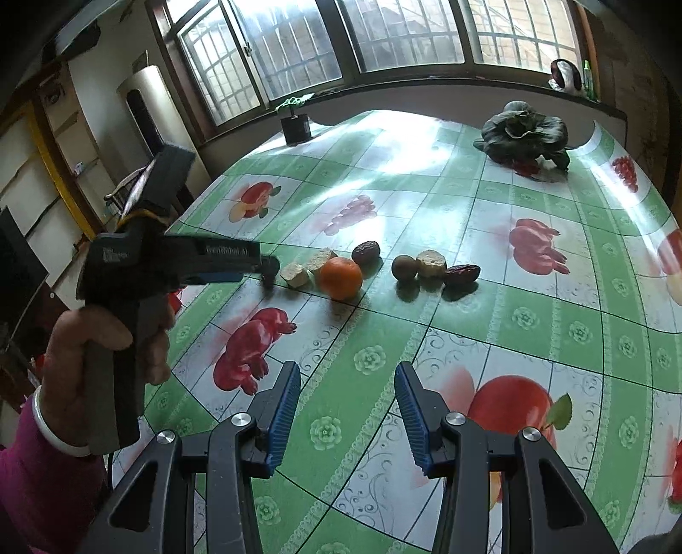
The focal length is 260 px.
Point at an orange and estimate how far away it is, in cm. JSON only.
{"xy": [339, 279], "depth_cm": 20.5}
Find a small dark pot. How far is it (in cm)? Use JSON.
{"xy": [297, 128], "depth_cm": 45.7}
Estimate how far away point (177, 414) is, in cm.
18.6
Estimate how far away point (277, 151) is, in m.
0.454
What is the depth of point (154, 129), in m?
1.175
